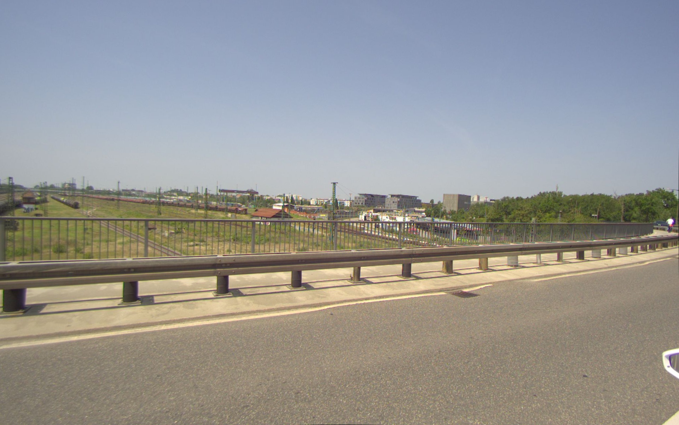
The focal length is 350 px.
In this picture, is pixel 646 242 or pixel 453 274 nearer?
pixel 453 274

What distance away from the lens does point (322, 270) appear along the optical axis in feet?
25.2

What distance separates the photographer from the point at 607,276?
9047 millimetres

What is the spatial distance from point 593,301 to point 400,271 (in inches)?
142

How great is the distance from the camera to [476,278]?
7.99 meters

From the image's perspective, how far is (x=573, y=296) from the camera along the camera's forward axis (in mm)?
6695

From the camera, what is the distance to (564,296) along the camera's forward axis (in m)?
6.67

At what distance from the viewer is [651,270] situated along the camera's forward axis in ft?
34.1

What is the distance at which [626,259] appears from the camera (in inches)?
485

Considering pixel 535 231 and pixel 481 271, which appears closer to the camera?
pixel 481 271

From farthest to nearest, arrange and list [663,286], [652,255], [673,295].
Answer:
[652,255]
[663,286]
[673,295]

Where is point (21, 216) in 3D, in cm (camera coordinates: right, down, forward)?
(-612, 2, 663)

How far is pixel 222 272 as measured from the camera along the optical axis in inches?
219

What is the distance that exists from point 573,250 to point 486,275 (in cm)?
595

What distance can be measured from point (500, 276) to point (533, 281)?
0.72 meters

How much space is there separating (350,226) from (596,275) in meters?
6.67

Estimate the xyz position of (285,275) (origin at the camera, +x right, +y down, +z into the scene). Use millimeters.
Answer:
(-1168, 1181, 7129)

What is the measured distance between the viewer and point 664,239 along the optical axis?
19102mm

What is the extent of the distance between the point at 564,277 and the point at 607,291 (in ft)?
4.83

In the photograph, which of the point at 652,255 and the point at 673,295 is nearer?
the point at 673,295

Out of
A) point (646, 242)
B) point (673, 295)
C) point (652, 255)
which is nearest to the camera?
point (673, 295)

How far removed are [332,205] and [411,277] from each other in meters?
70.5

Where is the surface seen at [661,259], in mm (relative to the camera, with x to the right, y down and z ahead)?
(11916, 1589, 12975)
